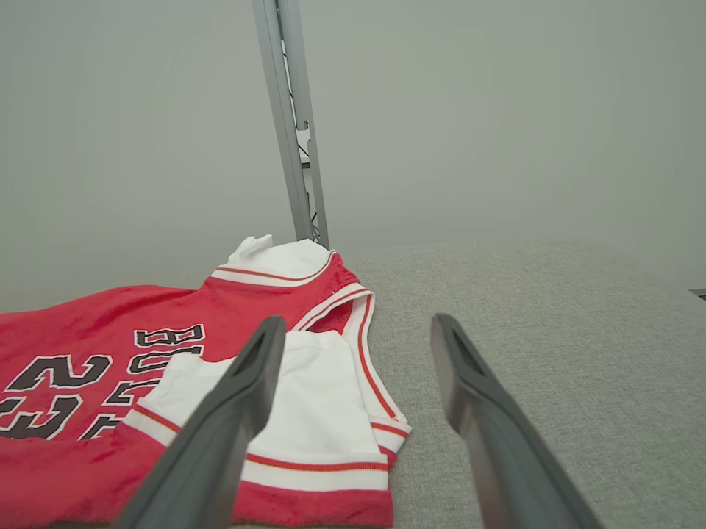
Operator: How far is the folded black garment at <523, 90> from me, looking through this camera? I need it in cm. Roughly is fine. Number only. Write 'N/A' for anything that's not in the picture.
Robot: N/A
